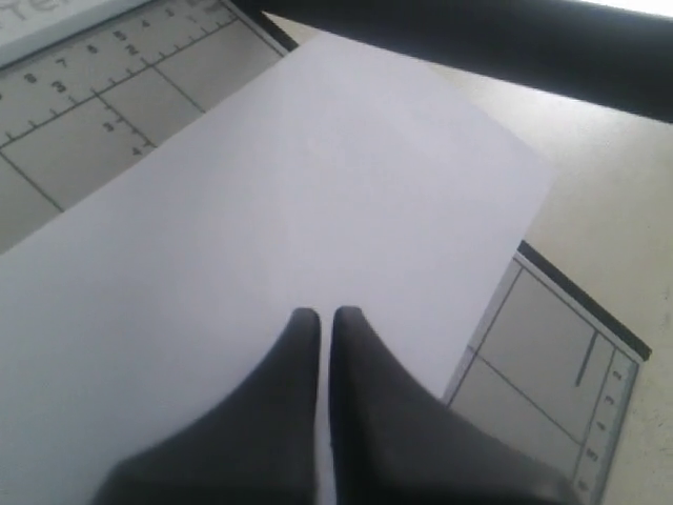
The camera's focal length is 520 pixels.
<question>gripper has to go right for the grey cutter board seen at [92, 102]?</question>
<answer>No</answer>
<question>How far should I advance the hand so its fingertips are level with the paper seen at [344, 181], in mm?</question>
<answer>Approx. 65 mm.</answer>
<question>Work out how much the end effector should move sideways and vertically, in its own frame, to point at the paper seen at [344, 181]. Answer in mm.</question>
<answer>Move the gripper 1 mm right and 27 mm up.</answer>
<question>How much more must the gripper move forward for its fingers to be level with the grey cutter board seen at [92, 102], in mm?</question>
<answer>54 mm ahead.</answer>
